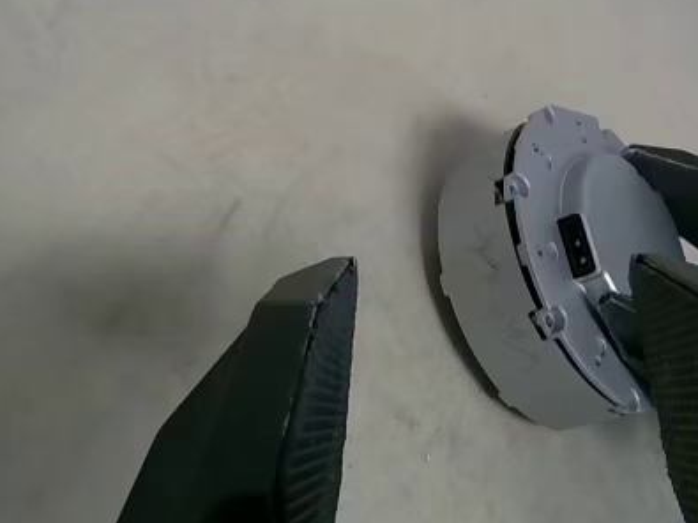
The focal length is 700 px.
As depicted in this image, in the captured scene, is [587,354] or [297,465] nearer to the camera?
[297,465]

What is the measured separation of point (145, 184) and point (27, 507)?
0.063 meters

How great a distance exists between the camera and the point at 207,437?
6.8 cm

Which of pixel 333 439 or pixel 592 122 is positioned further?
pixel 592 122

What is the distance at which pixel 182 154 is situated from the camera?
0.500 feet

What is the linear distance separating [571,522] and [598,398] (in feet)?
0.160

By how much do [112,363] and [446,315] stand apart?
0.093 meters

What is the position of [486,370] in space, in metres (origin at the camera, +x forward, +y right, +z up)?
(0.180, 0.036, -0.028)

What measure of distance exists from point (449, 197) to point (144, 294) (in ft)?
0.291

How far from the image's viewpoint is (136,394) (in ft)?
0.414

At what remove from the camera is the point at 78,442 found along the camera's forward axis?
11.7 cm

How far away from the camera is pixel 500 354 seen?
0.571 feet

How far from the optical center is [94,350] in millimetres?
124

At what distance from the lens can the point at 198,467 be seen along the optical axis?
0.065 meters

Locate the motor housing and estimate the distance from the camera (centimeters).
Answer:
(470,267), 17.6 centimeters

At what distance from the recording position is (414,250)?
7.50 inches

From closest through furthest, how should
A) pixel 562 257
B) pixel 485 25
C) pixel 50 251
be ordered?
pixel 50 251, pixel 562 257, pixel 485 25

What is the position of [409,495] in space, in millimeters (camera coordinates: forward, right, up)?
(157, 14, -52)
